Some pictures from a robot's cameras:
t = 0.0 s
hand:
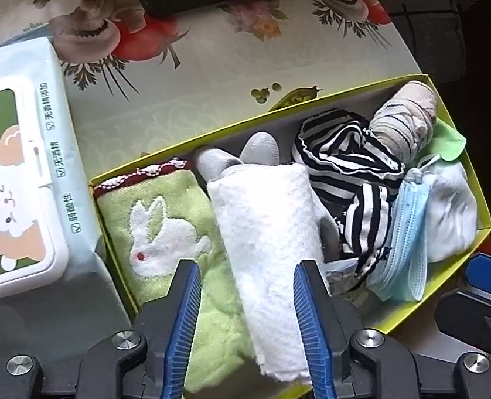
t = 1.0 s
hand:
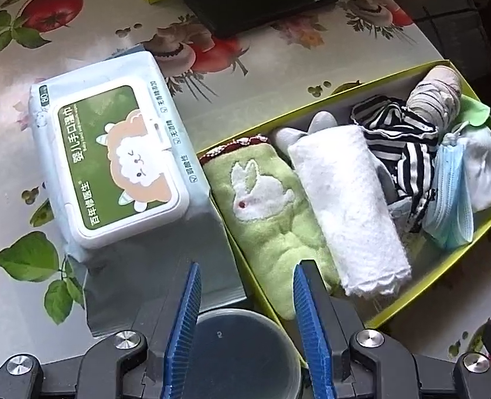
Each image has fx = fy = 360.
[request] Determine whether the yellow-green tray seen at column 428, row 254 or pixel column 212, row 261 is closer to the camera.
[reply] pixel column 212, row 261
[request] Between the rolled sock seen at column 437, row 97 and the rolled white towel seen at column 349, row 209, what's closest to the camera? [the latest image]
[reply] rolled white towel
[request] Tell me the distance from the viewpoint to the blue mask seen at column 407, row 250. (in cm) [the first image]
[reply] 21.3
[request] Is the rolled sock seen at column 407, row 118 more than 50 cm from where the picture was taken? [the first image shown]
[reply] Nope
